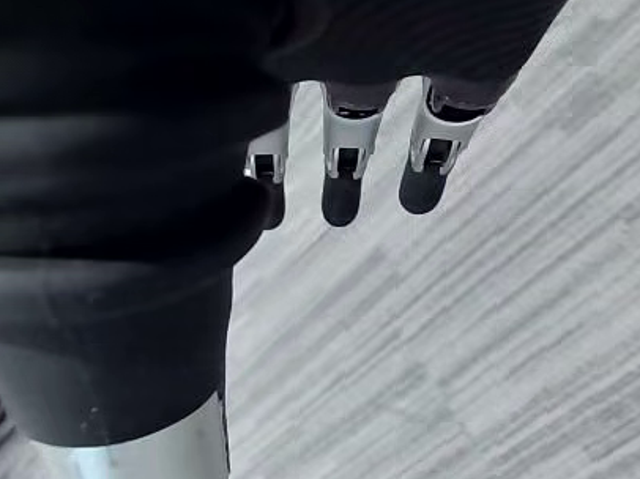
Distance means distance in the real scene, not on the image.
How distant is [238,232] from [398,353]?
2.561ft

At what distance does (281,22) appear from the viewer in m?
0.060

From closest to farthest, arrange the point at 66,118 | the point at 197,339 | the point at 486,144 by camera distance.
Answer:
1. the point at 66,118
2. the point at 197,339
3. the point at 486,144

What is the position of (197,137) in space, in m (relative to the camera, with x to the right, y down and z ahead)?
(-0.014, -0.012, 0.057)

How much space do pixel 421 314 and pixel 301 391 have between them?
272mm

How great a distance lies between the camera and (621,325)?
0.638 meters

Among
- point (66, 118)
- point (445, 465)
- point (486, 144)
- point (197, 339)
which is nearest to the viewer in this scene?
point (66, 118)

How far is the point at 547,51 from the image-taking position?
0.984 metres

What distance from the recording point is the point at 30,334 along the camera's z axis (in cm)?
5.8

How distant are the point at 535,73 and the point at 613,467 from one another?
0.702m

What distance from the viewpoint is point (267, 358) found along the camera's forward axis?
1001 millimetres

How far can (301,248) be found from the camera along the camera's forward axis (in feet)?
3.684

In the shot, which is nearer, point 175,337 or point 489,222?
point 175,337

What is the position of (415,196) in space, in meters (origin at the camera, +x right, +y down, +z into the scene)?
(0.038, -0.017, 0.200)

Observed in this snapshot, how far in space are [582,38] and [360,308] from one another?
0.614 metres

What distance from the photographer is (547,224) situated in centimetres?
77.9

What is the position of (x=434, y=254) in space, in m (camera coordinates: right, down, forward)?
(0.203, 0.029, 0.879)

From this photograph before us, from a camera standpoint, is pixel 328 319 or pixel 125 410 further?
pixel 328 319

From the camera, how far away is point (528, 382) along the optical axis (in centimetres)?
66.3

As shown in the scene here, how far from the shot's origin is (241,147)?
0.213ft

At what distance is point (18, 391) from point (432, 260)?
844 mm

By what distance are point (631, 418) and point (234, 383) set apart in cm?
72.3
